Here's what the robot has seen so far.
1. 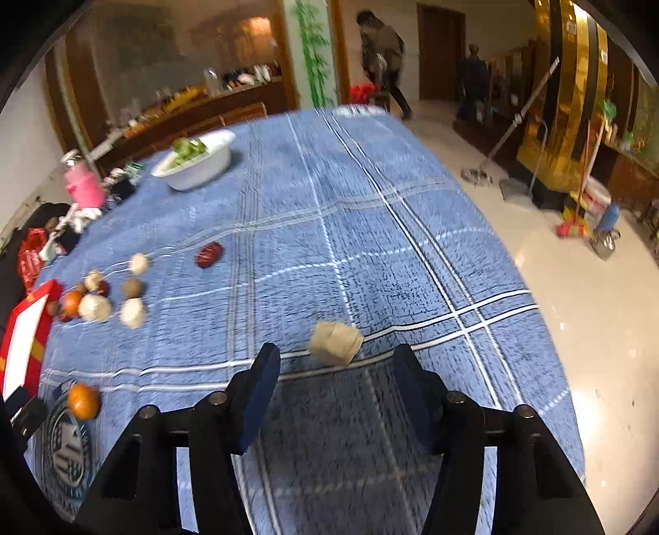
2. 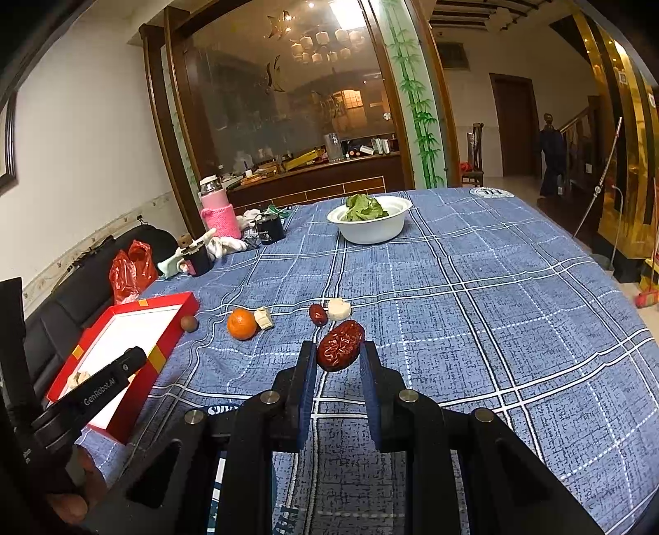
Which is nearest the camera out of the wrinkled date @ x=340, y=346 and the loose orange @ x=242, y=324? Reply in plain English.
The wrinkled date is closer to the camera.

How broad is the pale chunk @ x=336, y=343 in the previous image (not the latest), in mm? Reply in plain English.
Probably around 28 mm.

